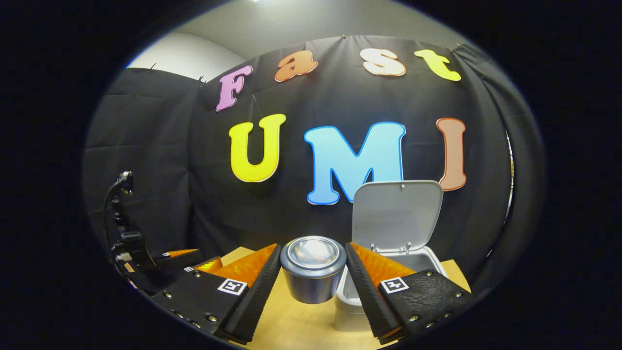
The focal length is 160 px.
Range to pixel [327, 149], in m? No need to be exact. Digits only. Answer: 0.50
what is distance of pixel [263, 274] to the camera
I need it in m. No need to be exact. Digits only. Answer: 0.09
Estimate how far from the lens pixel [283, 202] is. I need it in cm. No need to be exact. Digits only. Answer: 59
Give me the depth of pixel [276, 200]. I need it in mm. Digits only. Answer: 592
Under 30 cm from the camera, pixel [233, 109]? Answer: no
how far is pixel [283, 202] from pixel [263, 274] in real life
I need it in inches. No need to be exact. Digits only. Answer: 20
